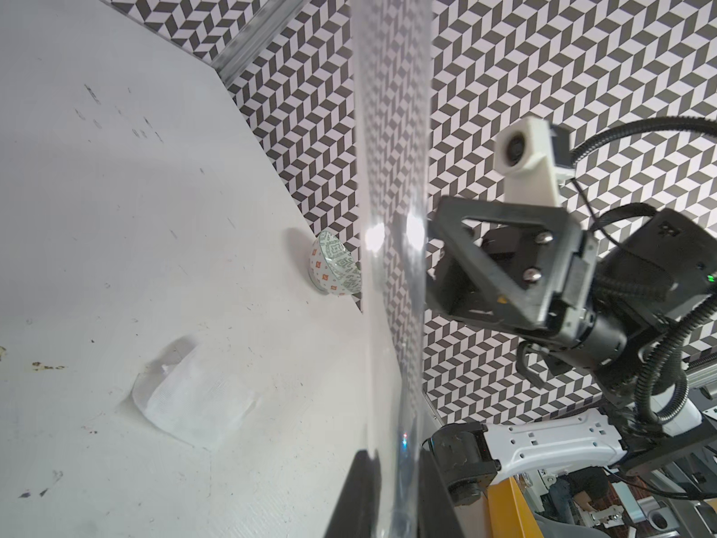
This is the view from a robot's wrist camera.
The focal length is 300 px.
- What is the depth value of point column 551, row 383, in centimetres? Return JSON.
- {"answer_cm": 62.9}
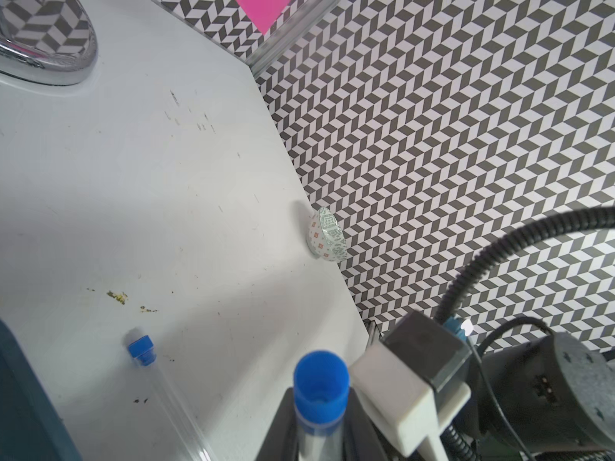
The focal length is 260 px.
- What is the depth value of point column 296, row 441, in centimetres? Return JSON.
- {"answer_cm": 6.5}
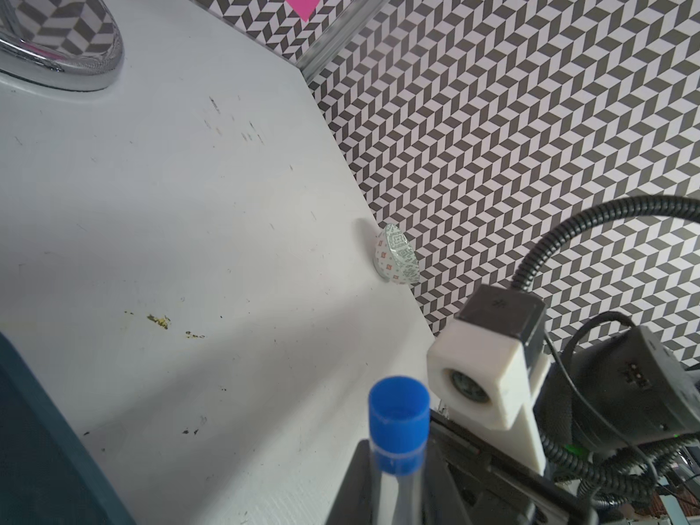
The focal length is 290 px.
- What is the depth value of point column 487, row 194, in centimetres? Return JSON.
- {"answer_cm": 60.7}
